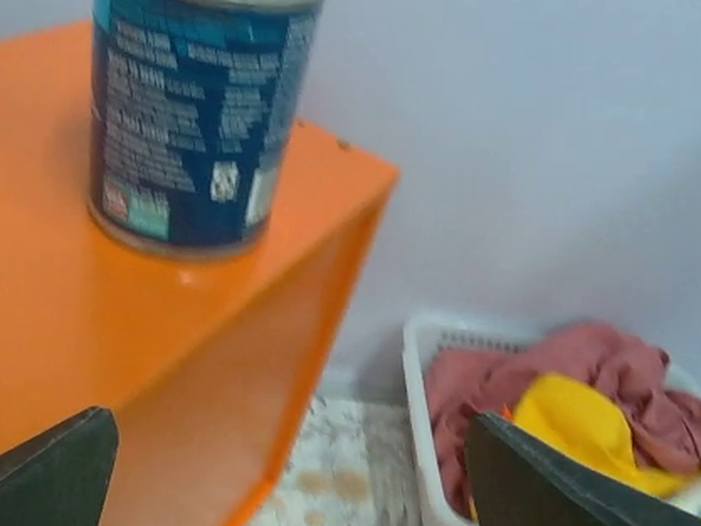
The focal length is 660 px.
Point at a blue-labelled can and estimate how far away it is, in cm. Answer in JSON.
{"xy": [204, 15], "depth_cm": 20.9}
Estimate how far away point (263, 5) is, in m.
0.211
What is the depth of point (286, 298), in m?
0.329
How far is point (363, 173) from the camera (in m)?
0.375
